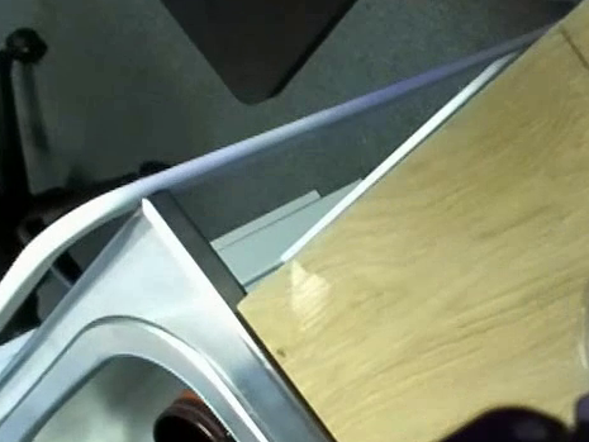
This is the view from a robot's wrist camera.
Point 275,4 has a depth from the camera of 25 in.
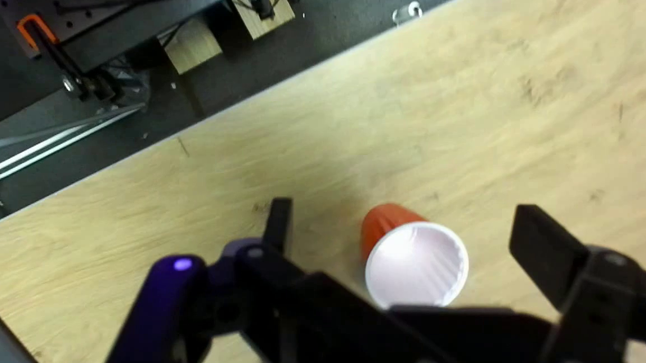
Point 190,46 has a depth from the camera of 49 in.
